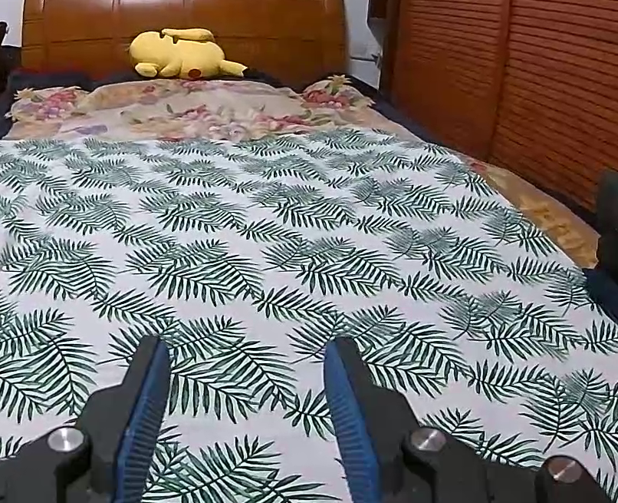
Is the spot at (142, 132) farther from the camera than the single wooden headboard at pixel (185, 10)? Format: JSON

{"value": false}

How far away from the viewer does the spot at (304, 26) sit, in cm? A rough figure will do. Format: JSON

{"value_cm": 198}

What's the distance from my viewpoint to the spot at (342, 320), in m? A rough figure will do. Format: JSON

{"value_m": 0.59}

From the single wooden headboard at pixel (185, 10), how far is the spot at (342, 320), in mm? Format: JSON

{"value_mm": 1741}

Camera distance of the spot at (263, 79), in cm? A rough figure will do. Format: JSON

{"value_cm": 184}

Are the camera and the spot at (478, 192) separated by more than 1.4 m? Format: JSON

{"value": false}

